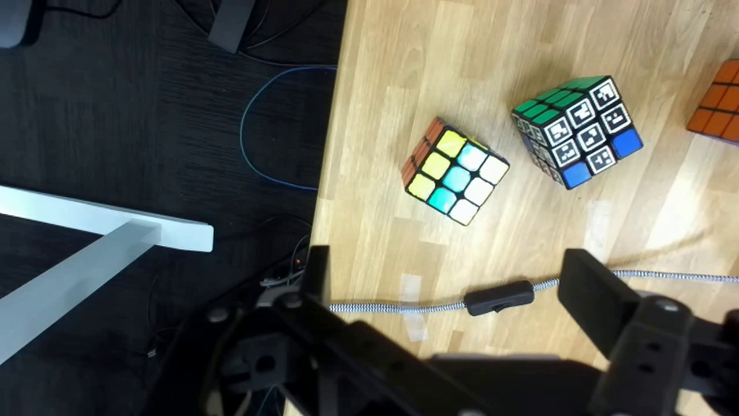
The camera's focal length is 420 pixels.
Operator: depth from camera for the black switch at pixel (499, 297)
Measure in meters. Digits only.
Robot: 0.367
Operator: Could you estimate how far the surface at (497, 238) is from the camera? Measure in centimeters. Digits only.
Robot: 37.1
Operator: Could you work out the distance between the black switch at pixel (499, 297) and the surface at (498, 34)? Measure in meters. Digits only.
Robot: 0.214
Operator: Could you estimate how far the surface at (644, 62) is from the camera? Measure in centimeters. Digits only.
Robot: 31.9
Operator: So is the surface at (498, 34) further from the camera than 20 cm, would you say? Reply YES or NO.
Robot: YES.
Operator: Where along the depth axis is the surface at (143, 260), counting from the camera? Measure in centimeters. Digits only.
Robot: 120.4
